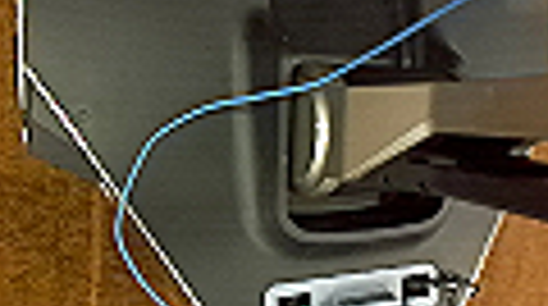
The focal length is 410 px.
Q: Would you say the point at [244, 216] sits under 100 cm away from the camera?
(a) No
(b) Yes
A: b
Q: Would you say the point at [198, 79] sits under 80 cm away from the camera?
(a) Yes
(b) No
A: a
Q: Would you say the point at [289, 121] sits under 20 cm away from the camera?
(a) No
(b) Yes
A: a
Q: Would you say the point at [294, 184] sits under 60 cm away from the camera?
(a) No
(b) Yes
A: b
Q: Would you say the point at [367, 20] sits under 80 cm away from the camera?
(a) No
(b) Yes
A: b
